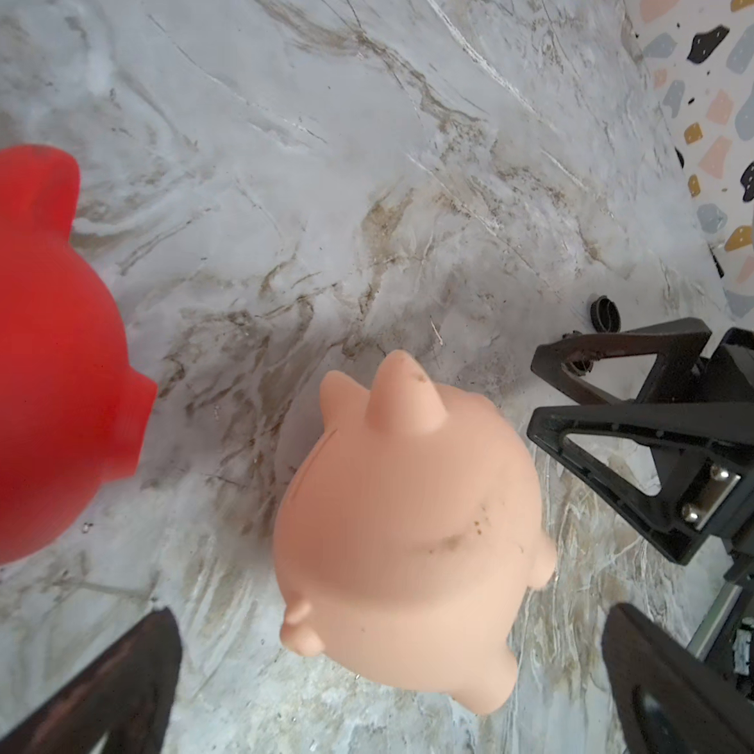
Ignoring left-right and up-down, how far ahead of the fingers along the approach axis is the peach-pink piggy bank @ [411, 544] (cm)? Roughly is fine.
3 cm or so.
